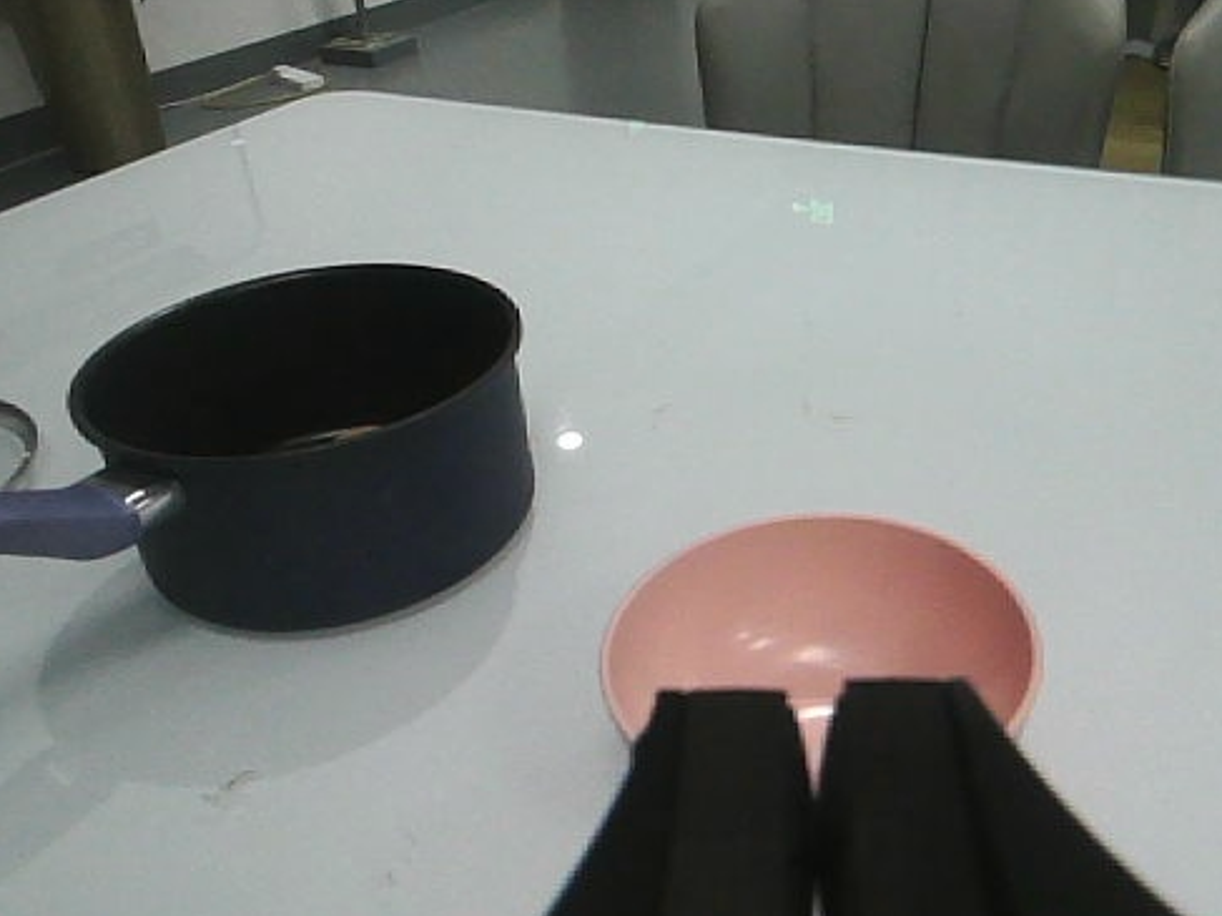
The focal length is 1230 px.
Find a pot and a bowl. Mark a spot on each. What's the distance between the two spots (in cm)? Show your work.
Pot: at (355, 468), depth ≈ 44.1 cm
Bowl: at (801, 606), depth ≈ 43.8 cm
Difference across the image ≈ 16.6 cm
Depth difference = 44.1 - 43.8 = 0.3 cm
Straight-line distance = sqrt(difference across the image^2 + depth difference^2) = sqrt(16.6^2 + 0.3^2) = 16.6 cm
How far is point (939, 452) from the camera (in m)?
0.578
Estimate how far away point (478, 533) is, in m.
0.497
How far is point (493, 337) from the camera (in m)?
0.548
